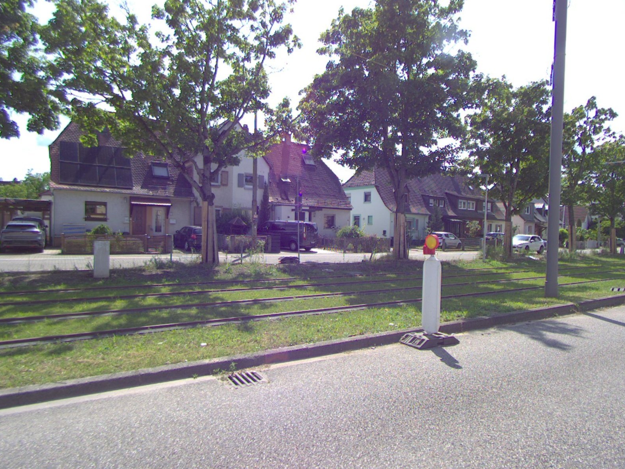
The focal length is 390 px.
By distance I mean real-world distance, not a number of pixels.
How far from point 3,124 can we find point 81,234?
8253mm

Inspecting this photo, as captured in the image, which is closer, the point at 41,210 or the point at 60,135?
the point at 60,135

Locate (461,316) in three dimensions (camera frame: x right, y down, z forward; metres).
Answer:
(2.51, 1.34, 6.69)

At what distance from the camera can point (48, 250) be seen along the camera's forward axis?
1876 cm

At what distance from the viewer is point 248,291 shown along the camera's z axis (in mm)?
9380

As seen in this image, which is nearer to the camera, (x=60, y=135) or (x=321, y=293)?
(x=321, y=293)

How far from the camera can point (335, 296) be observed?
30.1 feet

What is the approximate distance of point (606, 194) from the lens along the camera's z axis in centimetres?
3794

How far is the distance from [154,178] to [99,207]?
5.42 metres

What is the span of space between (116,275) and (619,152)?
1626 inches

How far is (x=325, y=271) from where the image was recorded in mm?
14097

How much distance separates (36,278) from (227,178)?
20.0 meters

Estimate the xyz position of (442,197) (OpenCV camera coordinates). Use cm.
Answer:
(1513, -415, 4616)

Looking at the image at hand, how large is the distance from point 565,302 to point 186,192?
2393 cm

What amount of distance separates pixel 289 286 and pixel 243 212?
17.6m

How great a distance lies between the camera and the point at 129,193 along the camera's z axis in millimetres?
25268

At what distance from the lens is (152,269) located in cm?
1230

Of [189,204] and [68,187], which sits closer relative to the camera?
[68,187]

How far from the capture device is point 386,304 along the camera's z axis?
8.31 meters

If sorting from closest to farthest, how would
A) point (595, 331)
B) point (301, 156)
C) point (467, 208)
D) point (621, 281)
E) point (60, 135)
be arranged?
point (595, 331) < point (621, 281) < point (60, 135) < point (301, 156) < point (467, 208)

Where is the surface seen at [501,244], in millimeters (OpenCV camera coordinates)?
(12463, 643, 26230)

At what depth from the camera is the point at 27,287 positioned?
9.18m

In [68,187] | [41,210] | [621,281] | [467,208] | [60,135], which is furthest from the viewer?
[467,208]
